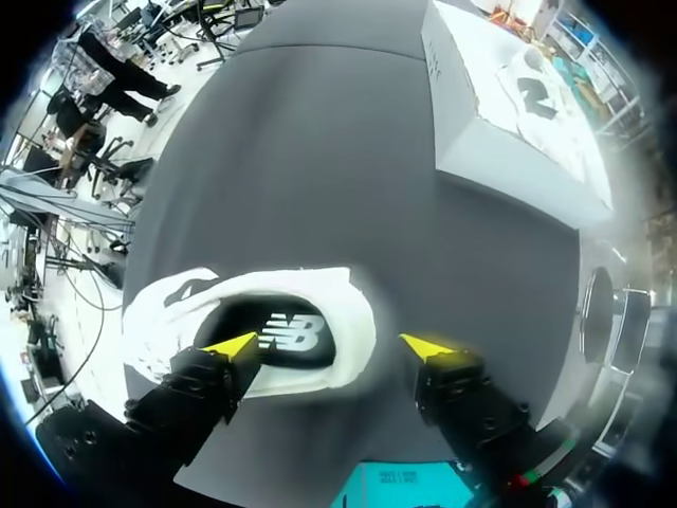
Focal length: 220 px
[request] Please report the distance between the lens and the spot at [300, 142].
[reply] 234 mm.
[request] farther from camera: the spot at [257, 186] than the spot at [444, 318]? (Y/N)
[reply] Y.
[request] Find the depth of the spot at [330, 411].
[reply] 196 mm.
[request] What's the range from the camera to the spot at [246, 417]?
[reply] 200 mm.
